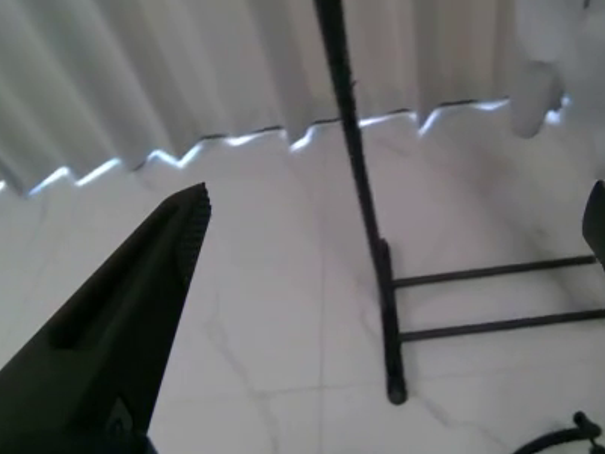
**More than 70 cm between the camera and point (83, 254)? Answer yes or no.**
yes

